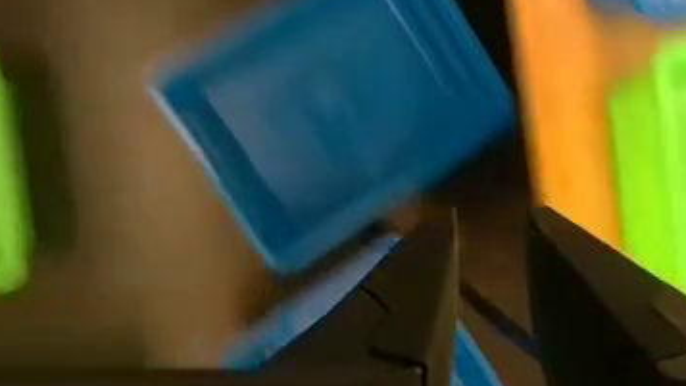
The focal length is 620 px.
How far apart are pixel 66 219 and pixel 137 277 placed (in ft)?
0.16

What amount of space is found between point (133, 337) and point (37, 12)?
18.2 cm

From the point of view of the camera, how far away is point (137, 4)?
35.9 centimetres

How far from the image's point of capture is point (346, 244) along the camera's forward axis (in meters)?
0.36

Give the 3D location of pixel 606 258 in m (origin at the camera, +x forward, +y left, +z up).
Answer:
(0.079, -0.035, -0.009)

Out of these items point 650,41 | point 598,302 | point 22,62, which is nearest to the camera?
point 598,302

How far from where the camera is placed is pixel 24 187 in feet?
1.18

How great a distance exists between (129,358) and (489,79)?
0.25m

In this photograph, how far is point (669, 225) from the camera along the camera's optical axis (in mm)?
197

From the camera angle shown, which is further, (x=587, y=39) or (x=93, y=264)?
(x=93, y=264)

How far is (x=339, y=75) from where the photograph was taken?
363 millimetres

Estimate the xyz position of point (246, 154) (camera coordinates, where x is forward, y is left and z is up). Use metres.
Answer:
(0.365, 0.052, 0.022)

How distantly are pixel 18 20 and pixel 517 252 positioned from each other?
0.30m

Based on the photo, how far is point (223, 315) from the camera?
1.220 feet

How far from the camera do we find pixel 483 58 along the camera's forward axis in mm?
329

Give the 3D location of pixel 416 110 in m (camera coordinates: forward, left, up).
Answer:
(0.367, -0.044, 0.049)

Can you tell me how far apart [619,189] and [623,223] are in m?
0.01

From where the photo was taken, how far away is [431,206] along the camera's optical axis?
0.36 m

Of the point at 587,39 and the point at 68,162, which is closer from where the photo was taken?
the point at 587,39

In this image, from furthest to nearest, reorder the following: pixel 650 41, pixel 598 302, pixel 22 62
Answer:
1. pixel 22 62
2. pixel 650 41
3. pixel 598 302

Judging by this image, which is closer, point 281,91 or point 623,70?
point 623,70

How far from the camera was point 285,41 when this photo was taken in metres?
0.35

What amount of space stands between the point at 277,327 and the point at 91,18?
0.20 m
